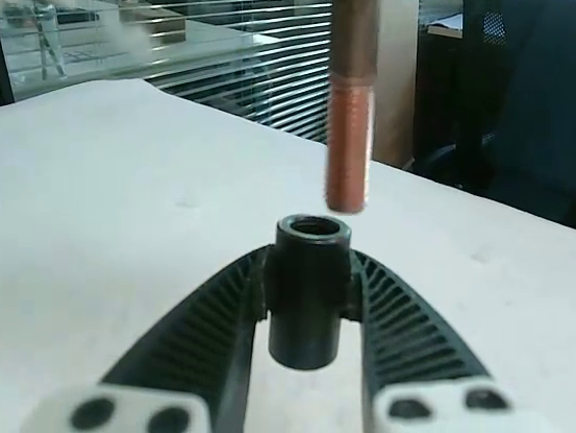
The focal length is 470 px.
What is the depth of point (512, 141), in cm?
63.1
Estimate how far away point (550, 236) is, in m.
0.42
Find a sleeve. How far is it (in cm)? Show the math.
Pixel: (308, 298)
Edge pixels: (308, 215), (308, 369)
Size in pixels = 369 - 215 = 154 px
Real size: about 4.3 cm
Distance = focal length * real size / size in pixels = 470 * 4.3 / 154 = 13.1 cm
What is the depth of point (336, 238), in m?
0.12
